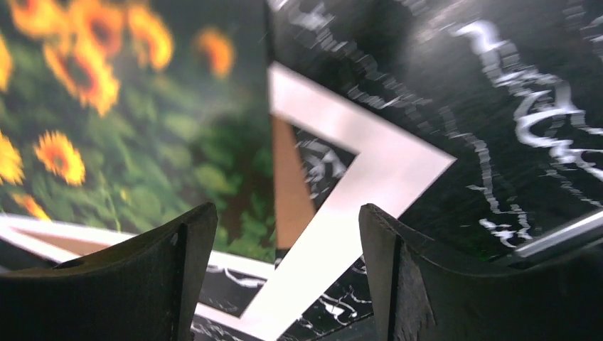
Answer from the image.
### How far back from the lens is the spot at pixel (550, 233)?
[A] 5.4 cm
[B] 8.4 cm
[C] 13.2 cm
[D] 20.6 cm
D

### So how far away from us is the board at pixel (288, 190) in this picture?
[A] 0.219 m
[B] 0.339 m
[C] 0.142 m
A

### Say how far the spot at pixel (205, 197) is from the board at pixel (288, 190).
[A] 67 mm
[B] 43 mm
A

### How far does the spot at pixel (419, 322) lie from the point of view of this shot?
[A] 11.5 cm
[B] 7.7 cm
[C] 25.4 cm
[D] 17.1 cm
B

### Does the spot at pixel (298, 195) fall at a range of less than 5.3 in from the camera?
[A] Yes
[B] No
B

